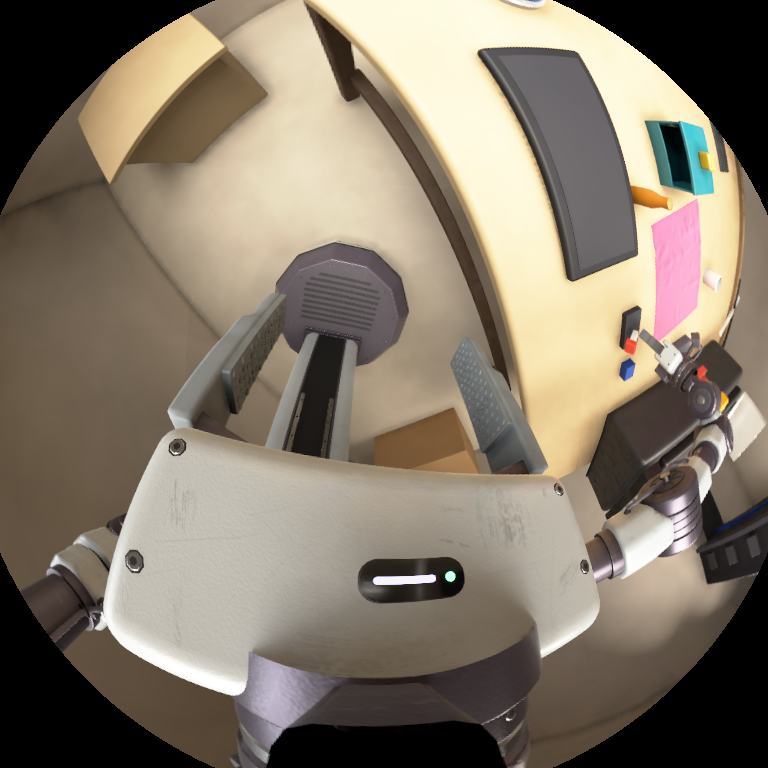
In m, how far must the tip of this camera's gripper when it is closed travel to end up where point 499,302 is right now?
0.34

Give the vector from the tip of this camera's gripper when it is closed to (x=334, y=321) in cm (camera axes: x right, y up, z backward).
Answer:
(-17.9, 20.2, -76.8)

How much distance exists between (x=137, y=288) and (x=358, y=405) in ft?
4.70

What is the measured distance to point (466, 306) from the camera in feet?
3.75

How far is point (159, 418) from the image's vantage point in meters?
0.73

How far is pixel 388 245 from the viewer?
95.2 cm

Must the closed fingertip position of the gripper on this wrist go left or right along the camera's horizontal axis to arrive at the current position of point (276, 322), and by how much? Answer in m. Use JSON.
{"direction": "left", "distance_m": 0.050}

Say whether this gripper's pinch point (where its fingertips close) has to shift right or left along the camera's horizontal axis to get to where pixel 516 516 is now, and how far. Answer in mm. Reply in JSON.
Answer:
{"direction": "right", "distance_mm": 35}

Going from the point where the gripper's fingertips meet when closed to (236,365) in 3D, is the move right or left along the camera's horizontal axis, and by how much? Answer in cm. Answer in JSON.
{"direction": "left", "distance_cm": 4.6}

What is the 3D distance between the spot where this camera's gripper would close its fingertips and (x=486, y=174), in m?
0.30

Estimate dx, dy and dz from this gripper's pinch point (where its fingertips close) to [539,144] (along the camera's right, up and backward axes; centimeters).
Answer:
(21.3, 28.9, -3.7)

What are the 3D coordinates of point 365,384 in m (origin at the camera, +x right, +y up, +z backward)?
(-0.106, -0.003, -1.451)

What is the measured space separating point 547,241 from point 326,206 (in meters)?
0.88

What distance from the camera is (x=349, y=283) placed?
2.684 feet

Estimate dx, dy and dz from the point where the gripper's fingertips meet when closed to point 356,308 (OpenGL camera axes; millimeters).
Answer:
(-94, 242, -739)

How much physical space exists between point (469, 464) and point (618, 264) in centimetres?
135.0

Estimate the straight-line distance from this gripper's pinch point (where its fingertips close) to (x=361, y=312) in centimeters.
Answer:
78.7

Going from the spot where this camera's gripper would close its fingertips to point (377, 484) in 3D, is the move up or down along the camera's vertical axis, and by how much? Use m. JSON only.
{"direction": "down", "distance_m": 0.050}

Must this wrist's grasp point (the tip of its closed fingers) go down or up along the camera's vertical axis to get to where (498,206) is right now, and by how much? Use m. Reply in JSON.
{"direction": "up", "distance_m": 0.217}

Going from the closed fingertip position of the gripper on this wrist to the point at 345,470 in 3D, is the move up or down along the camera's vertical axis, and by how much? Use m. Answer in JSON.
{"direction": "down", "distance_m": 0.048}
